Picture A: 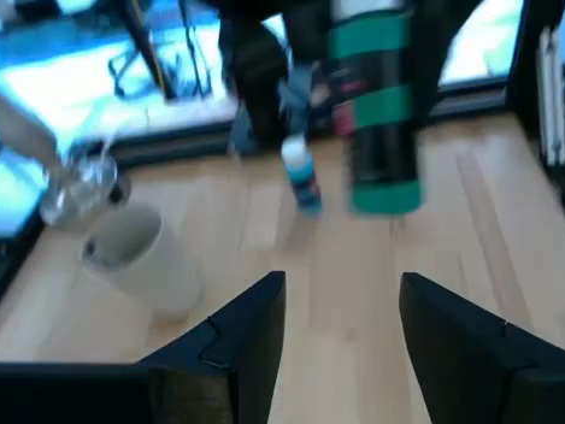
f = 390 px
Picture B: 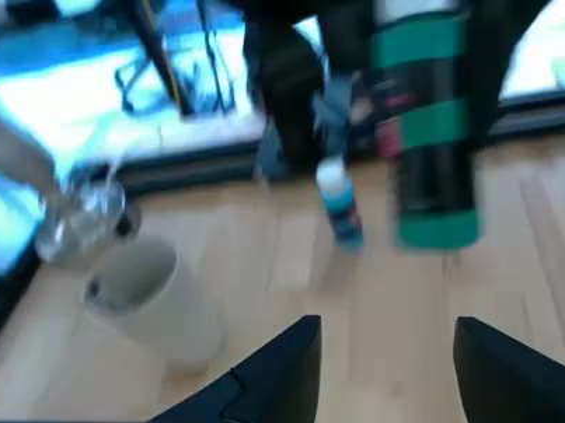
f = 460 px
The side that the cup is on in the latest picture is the left.
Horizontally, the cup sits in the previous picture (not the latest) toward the left.
